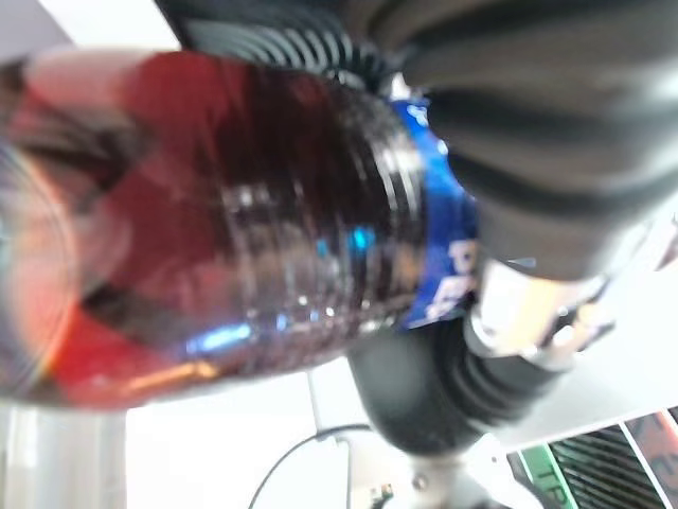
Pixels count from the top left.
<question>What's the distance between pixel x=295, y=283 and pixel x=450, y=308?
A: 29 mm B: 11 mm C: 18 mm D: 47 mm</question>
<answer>D</answer>
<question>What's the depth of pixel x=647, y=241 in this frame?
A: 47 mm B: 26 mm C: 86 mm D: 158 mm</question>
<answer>C</answer>
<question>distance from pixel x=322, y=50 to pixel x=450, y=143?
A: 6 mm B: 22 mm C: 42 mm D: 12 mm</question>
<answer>C</answer>
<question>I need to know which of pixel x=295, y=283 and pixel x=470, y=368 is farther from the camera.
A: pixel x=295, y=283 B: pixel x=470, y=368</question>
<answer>B</answer>
